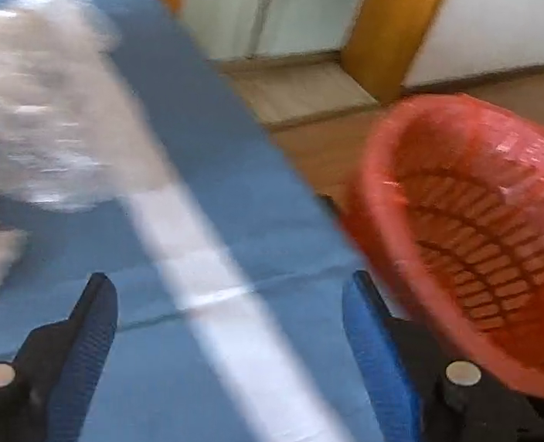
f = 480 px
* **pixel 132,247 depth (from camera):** 203 mm
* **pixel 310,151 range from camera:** 1489 mm
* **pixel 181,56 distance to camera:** 309 mm
